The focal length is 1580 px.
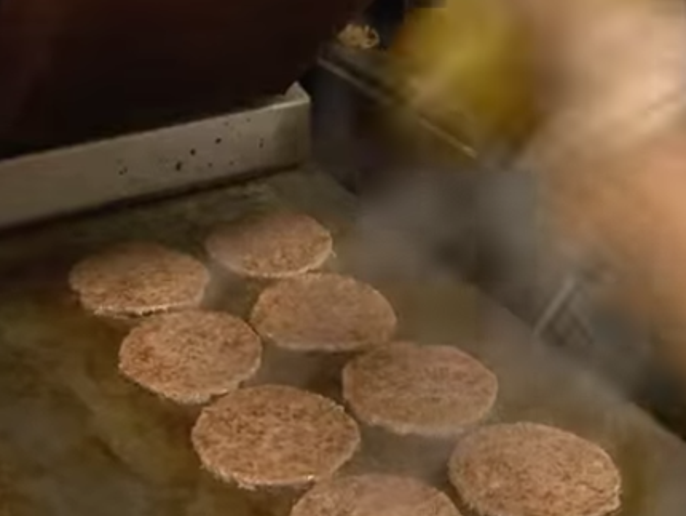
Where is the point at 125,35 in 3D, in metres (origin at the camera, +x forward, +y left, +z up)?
(1.59, 0.22, 0.23)

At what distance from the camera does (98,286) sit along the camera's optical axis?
5.31 ft

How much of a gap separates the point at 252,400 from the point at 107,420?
0.13 m

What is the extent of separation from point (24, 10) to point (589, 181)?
24.0 inches

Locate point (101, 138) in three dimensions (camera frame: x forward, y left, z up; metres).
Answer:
(1.79, 0.28, 0.14)

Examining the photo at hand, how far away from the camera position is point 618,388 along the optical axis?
1.60 meters

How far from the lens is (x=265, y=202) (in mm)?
1857

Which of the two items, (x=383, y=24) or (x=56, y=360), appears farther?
(x=383, y=24)

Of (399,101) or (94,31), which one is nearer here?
(94,31)

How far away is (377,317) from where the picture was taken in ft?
5.31

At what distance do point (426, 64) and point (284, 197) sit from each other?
24 cm

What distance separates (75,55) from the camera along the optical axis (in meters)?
1.59

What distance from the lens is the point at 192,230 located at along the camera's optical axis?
1780 millimetres

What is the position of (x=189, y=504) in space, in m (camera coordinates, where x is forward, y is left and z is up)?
(1.33, 0.13, -0.21)

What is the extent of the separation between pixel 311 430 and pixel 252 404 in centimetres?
6

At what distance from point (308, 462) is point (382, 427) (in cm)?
10

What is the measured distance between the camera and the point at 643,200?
5.23 feet

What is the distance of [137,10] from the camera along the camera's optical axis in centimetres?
155

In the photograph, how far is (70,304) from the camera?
5.28 ft

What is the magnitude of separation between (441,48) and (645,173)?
0.42 metres

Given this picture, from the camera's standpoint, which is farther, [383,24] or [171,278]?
[383,24]
